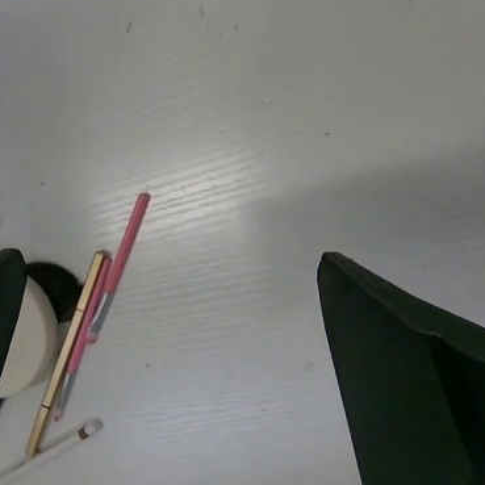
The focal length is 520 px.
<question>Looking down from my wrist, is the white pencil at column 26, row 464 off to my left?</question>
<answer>Yes</answer>
